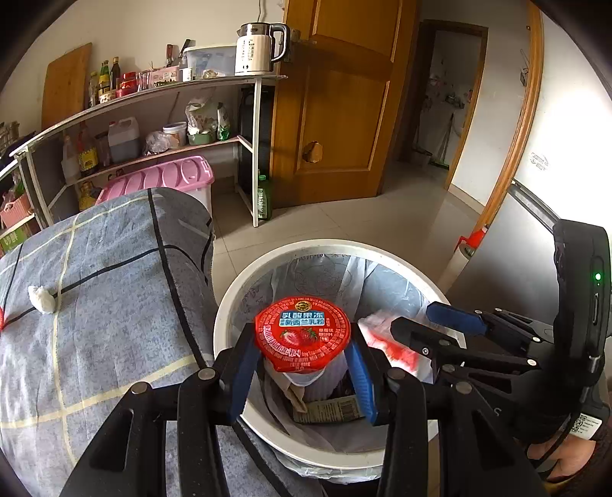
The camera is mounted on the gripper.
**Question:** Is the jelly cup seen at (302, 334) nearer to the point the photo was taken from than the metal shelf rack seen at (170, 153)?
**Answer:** yes

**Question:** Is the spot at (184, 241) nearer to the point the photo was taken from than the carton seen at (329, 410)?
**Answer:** no

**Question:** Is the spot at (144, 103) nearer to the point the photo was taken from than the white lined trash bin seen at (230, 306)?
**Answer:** no

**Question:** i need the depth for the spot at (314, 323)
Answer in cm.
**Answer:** around 11.3 cm

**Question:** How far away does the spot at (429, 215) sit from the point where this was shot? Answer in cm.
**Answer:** around 153.2 cm

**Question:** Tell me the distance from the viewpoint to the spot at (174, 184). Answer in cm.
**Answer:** around 77.9 cm

